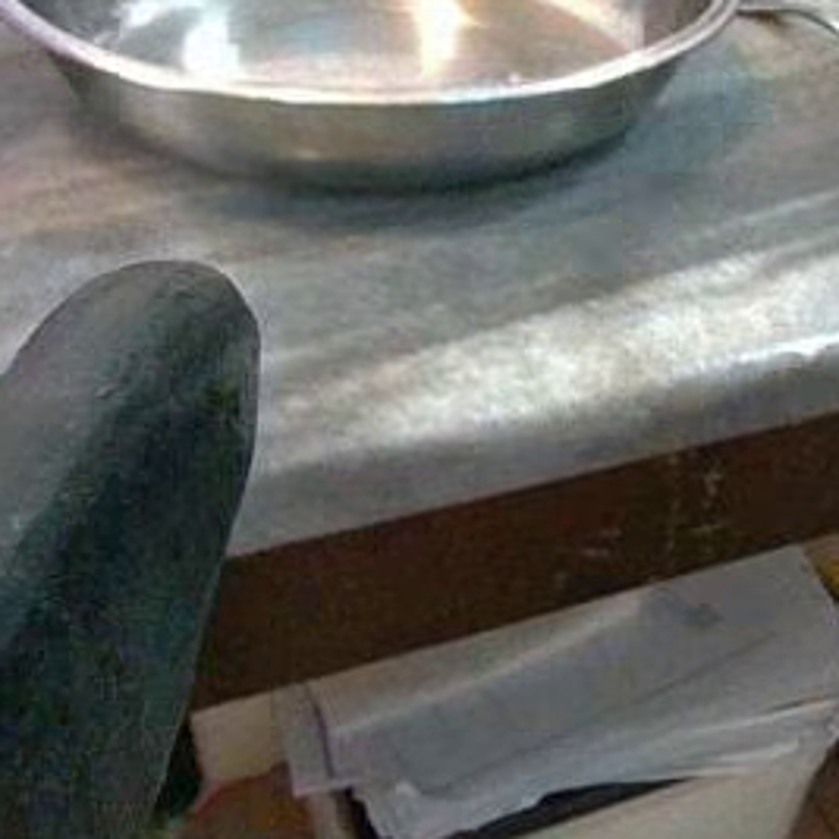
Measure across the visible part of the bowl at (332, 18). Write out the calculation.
True size: about 13.7 cm
Endpoints: (1, 18), (730, 18)
Size in pixels = 730 - 1 = 729 px
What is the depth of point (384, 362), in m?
0.203
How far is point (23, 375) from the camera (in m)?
0.079
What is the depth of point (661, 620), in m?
0.756
